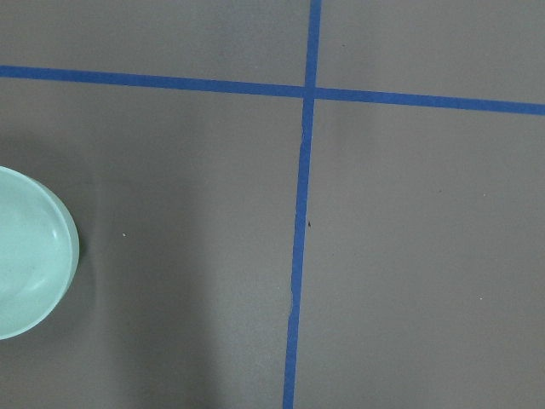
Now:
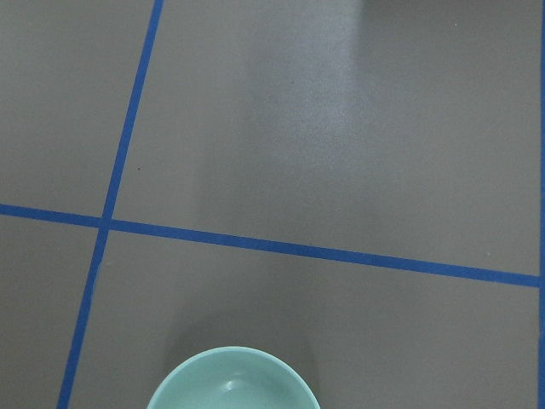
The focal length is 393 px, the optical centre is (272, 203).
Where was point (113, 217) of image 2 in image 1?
out of view
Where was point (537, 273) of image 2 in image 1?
[302, 84]
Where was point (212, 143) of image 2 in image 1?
out of view
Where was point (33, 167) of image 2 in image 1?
out of view
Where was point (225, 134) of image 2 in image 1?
out of view
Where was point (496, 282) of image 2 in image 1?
[262, 94]
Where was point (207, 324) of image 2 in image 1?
out of view
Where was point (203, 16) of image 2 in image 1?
out of view
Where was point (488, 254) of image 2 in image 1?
[255, 67]
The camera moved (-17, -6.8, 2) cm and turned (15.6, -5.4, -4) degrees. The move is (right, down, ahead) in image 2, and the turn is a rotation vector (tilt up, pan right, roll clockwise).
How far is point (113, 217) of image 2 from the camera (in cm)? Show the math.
In image 1: out of view, so can't triangulate
Depth ≈ 37.4 cm
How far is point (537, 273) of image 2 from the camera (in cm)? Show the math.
In image 1: (302, 84)
Lens distortion: small
Corrected for the turn = (302, 84) rotated by (-15.6, 5.4, 4) degrees = (342, 197)
Disparity in x = 342 - 537 = -195 px
Pixels from centre = 342 - 272 = 70 px
Depth = (focal length · move right - pixels from centre · move ahead) / disparity = (393 · (-17) - 70 · 2) / (-195) = (-6681 - 140) / (-195) = -6821 / (-195) = 35.0 cm
